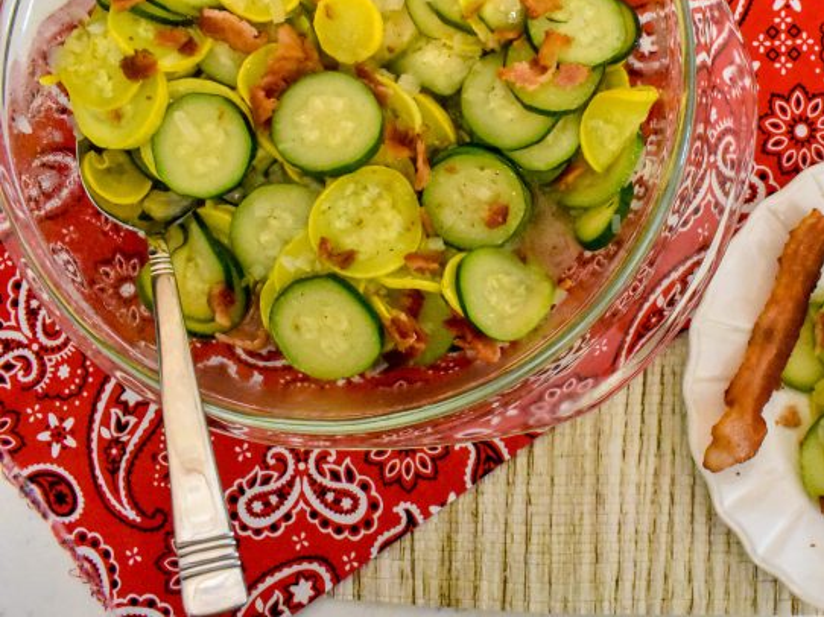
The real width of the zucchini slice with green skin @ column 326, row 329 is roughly four centimetres.
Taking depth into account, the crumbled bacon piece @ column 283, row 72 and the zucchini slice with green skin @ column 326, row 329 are ten centimetres apart.
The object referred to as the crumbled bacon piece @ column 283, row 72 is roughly four centimetres long.
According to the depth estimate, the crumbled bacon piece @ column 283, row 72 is fifty-nine centimetres from the camera.
